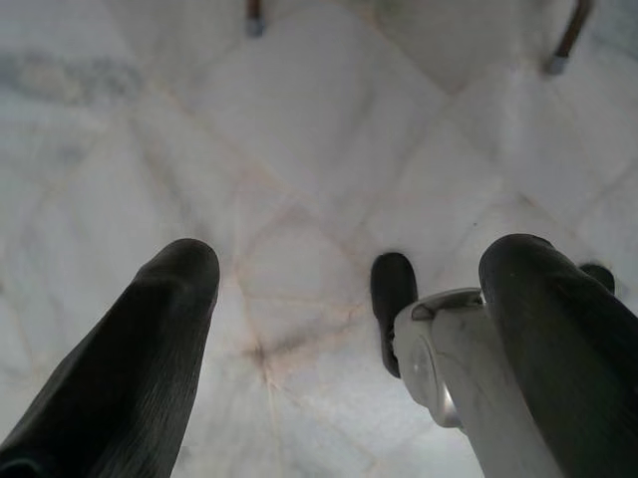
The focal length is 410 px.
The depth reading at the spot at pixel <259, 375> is 624 mm.
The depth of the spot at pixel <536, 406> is 76 mm.
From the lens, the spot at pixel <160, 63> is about 618 mm away.
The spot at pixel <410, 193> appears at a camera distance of 608 mm.
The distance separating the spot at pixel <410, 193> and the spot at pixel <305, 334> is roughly 266 mm.
